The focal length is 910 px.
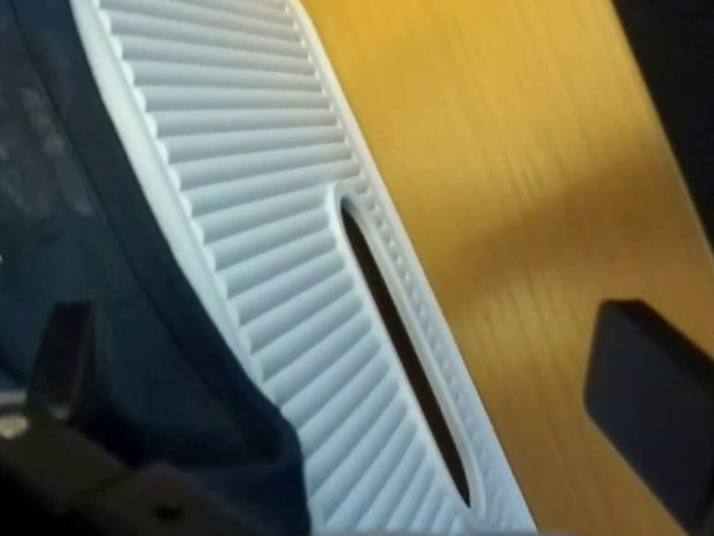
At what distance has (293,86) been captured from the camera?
28.9 centimetres

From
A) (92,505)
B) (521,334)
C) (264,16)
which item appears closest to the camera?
(92,505)

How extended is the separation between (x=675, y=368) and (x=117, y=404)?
99 millimetres

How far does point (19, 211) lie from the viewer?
18.2 cm

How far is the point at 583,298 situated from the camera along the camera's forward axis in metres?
0.323

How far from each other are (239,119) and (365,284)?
0.063 metres

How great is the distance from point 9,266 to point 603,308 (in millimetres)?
115

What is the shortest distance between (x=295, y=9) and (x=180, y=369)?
0.187m

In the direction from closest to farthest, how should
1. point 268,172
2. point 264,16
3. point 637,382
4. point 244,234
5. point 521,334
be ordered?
point 637,382 < point 244,234 < point 268,172 < point 264,16 < point 521,334

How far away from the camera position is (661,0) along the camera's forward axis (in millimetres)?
972

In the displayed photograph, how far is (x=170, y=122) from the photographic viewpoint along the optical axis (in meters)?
0.194

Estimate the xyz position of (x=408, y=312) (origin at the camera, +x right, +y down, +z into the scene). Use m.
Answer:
(0.015, 0.014, 0.300)

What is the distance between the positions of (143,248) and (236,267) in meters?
0.024

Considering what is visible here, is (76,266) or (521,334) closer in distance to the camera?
(76,266)

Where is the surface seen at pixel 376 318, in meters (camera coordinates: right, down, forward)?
(0.005, 0.014, 0.263)

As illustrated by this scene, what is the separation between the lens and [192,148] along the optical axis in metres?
0.198

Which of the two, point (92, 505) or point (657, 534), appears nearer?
point (92, 505)

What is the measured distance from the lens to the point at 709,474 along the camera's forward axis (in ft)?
0.474

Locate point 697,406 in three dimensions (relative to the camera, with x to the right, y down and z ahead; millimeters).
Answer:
(48, 20, 146)

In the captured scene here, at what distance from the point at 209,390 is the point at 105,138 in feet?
0.178

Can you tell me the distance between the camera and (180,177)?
186mm

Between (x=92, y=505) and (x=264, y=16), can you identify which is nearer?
(x=92, y=505)

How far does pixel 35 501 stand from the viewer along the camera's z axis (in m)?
0.100
